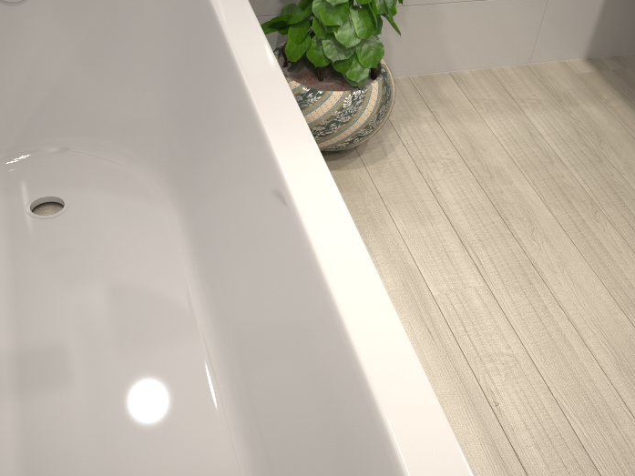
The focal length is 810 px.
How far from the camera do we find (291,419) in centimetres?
141

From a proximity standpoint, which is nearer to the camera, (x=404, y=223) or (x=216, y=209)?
(x=216, y=209)

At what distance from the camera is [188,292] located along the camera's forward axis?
1998mm

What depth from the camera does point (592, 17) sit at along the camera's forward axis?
2.89 metres

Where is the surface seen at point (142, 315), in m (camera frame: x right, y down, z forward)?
(-0.41, 0.18, 1.94)

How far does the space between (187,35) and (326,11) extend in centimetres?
40

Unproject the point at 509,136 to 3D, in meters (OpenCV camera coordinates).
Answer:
(0.64, -0.34, 2.63)

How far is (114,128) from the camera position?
7.52 feet

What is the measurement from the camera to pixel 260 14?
8.15ft

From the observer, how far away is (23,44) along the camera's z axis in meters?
2.14

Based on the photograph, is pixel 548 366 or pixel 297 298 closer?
pixel 297 298

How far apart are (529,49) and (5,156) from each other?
1.82 metres

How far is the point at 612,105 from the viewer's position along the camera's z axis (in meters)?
2.81

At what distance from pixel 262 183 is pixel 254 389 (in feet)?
1.42

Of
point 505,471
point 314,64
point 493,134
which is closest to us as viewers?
point 505,471

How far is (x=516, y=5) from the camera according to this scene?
2.75 meters

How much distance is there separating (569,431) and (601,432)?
75 mm

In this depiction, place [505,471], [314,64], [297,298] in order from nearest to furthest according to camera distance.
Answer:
[297,298] < [505,471] < [314,64]

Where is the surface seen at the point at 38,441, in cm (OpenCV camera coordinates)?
(-56, 41, 168)

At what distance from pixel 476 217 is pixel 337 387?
1.27m

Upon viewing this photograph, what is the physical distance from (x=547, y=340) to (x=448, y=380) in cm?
30

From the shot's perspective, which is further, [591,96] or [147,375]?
[591,96]

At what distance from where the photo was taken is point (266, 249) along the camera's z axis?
1478 millimetres
